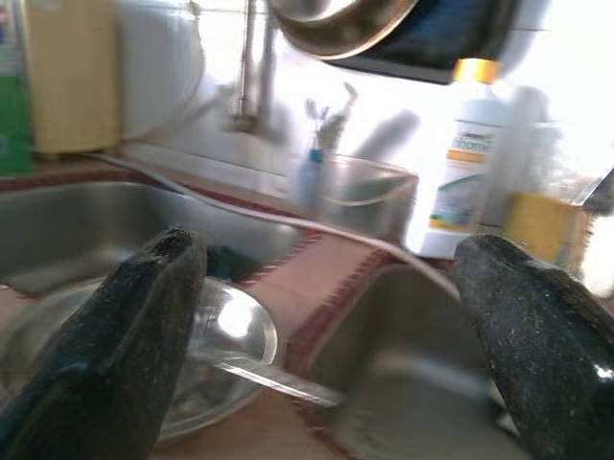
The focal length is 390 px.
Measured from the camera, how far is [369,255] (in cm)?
45.4

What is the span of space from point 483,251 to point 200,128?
0.666 metres

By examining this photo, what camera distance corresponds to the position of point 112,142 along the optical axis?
73.0 centimetres

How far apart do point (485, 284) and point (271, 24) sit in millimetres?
599

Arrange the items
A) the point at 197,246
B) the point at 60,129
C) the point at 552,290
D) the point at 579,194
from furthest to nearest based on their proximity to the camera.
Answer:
the point at 60,129 > the point at 579,194 > the point at 197,246 > the point at 552,290

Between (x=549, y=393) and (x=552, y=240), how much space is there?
0.469 meters

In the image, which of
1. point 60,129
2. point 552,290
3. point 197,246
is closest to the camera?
point 552,290

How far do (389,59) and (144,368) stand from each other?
1.666ft

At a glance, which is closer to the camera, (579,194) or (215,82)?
(579,194)

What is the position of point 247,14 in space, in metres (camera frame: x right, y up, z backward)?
(-0.090, 0.312, -0.572)

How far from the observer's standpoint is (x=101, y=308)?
0.063 m

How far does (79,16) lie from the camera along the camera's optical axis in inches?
24.13

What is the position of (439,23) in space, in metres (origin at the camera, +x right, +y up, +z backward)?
(0.152, 0.233, -0.445)

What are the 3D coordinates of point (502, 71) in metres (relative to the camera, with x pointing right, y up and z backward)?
(0.239, 0.189, -0.475)

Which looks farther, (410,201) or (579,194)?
(410,201)

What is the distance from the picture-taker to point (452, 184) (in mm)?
436

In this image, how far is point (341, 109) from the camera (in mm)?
488

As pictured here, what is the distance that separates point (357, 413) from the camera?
424mm

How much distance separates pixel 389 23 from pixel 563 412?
47.6 cm

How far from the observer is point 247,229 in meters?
0.575

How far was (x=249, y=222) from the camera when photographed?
1.869 feet

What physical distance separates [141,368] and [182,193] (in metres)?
0.584

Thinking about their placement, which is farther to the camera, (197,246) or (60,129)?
(60,129)
